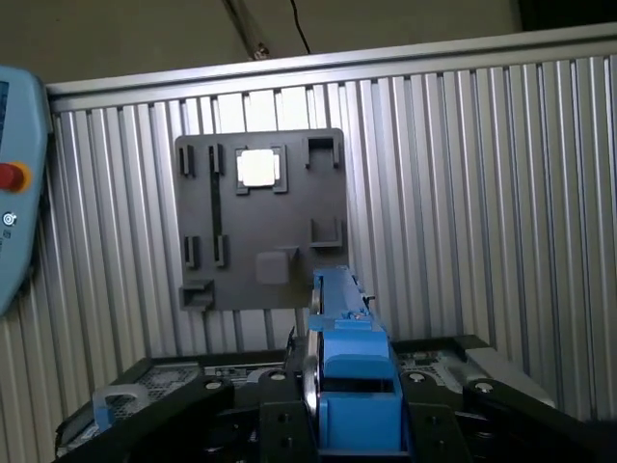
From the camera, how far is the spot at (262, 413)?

8.3 cm

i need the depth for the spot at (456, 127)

45.8 cm

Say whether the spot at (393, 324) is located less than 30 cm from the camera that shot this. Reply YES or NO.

NO

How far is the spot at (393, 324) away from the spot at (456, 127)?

25.3 cm

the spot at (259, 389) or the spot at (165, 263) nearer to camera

the spot at (259, 389)

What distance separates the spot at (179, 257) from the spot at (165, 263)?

2.1 cm

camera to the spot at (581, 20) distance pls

104.7 cm

